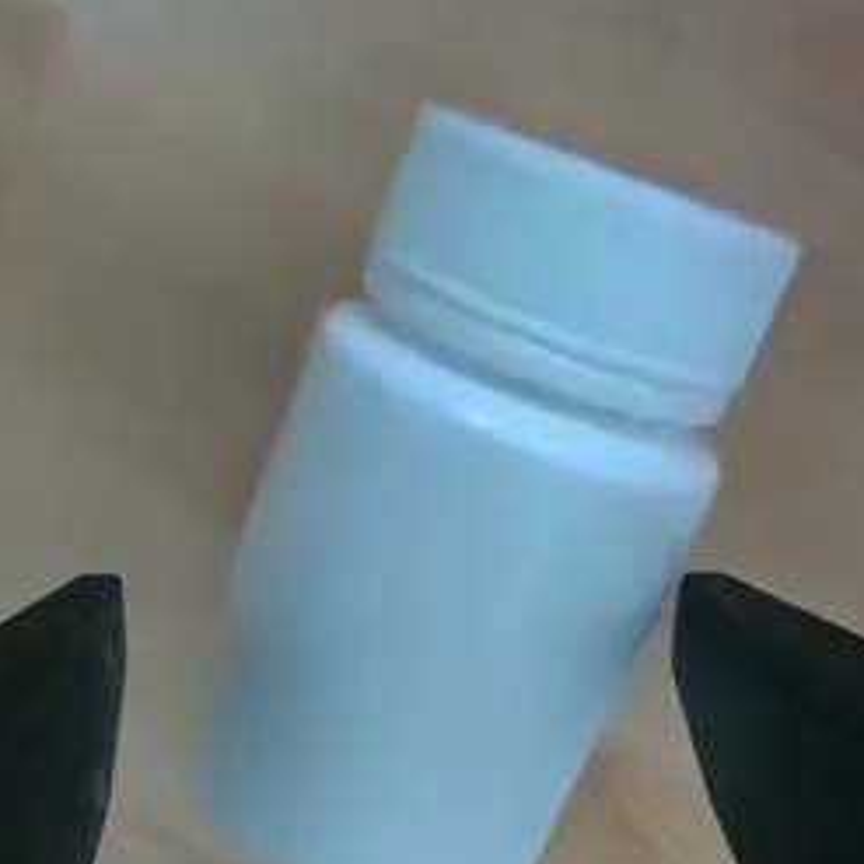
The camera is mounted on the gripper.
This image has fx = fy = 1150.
Which should you avoid if you want the larger object, the cap at [585, 278] or the bottle at [484, 494]?
Answer:
The cap.
Sweeping your eyes across from the left edge, would the cap at [585, 278] be seen after or before the midpoint?
Answer:
After.
If I flick the cap at [585, 278] sideways toward whichever left-or-right border of the image is farthest, does it go left or right?
Answer:
Left.
